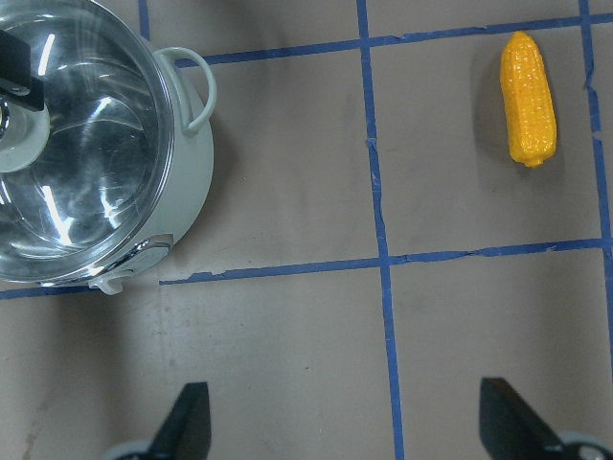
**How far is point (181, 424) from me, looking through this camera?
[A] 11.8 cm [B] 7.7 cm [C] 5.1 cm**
[A] 11.8 cm

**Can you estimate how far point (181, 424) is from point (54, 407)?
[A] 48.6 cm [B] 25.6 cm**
[A] 48.6 cm

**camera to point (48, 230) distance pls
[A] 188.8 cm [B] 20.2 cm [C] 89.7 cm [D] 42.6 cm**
[D] 42.6 cm

